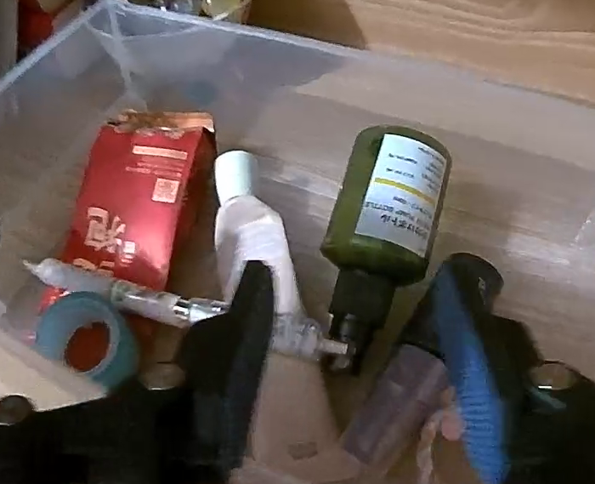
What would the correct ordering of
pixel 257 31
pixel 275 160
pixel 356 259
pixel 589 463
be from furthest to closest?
pixel 275 160 > pixel 257 31 > pixel 356 259 > pixel 589 463

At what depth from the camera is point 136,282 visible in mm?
214

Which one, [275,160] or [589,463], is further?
[275,160]

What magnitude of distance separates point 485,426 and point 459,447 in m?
0.107

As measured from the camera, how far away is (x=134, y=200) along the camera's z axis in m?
0.222

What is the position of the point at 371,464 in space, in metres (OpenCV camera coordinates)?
(0.022, 0.074, 0.161)

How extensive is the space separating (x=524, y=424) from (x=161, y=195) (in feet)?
0.595

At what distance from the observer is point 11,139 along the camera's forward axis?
0.202m

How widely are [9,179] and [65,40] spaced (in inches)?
2.67

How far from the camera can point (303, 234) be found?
23.7 cm

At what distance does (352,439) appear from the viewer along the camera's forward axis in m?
0.166

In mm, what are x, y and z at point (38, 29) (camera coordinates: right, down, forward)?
(-163, -121, 274)

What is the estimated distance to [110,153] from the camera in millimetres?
232

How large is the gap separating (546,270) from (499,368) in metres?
0.155

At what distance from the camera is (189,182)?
22.4 cm

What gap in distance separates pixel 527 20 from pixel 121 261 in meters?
0.254

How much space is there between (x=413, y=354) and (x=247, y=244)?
0.082 meters

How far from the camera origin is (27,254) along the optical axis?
0.740 ft

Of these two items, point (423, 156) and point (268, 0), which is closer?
point (423, 156)

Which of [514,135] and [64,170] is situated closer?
[514,135]

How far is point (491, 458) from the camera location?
75 millimetres

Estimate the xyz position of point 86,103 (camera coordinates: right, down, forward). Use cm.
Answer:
(-10.6, -6.4, 23.9)

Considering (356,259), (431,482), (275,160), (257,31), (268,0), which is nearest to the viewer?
(431,482)
